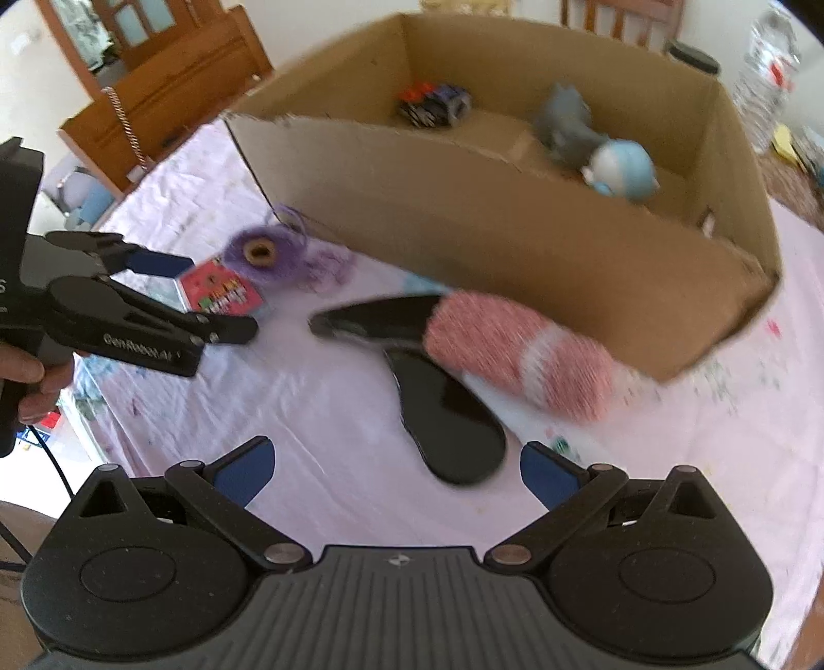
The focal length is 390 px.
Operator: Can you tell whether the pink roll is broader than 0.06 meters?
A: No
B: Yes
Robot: A
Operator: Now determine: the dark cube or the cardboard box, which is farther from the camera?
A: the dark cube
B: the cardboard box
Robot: A
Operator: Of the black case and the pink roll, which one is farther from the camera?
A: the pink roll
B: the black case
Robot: B
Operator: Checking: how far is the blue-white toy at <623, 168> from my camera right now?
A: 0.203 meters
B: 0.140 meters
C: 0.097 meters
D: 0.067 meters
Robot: A
